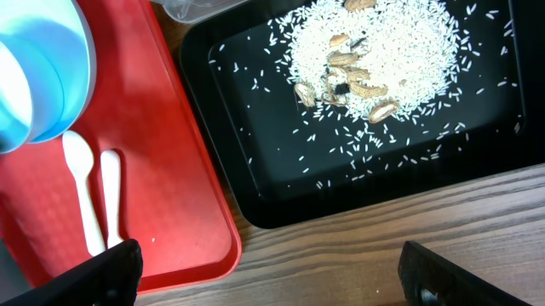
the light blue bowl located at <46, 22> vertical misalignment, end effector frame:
up by 7.6 cm
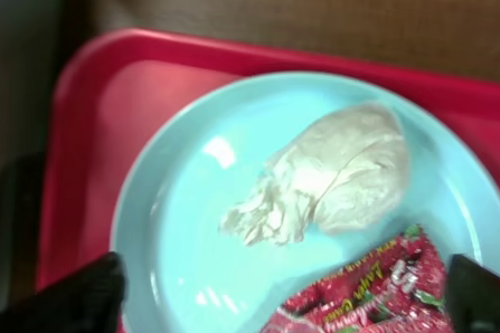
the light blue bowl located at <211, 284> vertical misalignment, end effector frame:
down by 7.4 cm
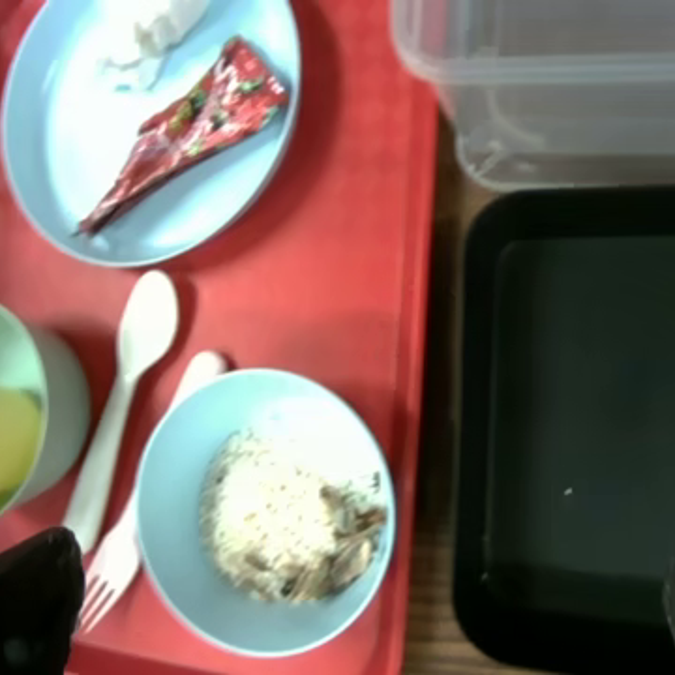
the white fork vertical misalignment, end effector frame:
down by 17.1 cm
